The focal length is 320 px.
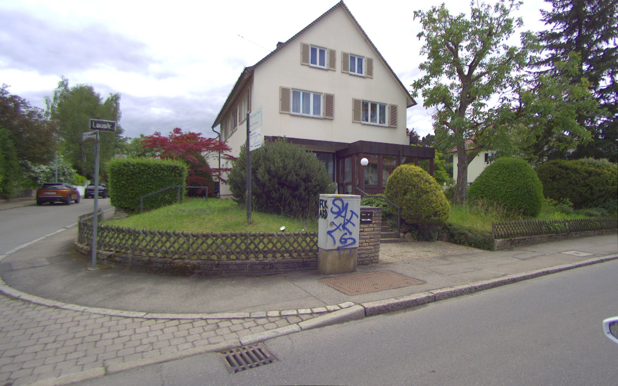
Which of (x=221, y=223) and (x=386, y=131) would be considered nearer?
(x=221, y=223)

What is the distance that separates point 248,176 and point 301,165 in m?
1.50

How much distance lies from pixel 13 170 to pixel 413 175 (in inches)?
1037

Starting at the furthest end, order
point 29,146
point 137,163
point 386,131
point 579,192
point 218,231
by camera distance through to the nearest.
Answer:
point 29,146 → point 386,131 → point 579,192 → point 137,163 → point 218,231

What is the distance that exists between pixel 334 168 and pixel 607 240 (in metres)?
12.0

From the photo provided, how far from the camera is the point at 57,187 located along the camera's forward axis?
21413mm

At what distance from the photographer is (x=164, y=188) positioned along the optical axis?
13641mm

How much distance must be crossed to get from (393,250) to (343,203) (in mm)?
2646

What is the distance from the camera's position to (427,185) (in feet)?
31.1

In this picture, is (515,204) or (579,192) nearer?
(515,204)

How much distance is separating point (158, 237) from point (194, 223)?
4.88 feet

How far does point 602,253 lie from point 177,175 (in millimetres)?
14736

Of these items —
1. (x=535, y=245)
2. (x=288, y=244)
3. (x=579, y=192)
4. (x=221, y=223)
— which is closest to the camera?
(x=288, y=244)

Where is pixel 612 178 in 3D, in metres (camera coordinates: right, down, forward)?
(13.55, -0.75, 14.25)

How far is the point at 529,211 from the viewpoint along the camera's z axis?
11.6 m

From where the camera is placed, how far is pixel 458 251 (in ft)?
26.3

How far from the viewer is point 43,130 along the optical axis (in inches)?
983

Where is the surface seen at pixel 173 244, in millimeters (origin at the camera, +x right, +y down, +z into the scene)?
(-2638, 911, 6037)

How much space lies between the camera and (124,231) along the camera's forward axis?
5.83 metres

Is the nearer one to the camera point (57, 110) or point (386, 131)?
point (386, 131)

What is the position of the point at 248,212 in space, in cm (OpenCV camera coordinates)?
(-146, 37, 738)

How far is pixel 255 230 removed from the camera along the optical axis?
6810mm

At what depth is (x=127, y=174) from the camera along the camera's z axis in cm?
1300
